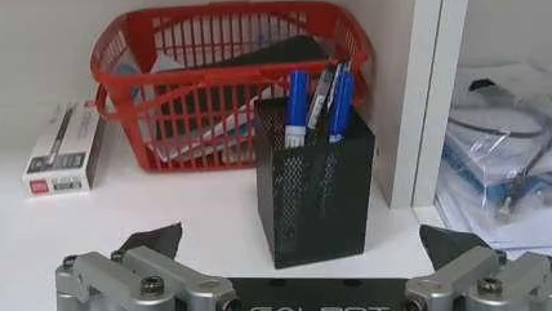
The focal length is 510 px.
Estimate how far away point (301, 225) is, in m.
0.37
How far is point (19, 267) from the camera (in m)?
0.39
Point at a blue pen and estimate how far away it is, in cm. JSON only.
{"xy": [299, 79], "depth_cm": 33.5}
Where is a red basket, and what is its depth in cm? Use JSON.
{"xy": [185, 118], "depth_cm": 44.4}
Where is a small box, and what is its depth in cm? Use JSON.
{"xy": [61, 165], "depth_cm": 46.6}
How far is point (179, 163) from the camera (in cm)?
48.2
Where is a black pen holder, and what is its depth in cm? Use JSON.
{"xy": [314, 186], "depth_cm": 35.0}
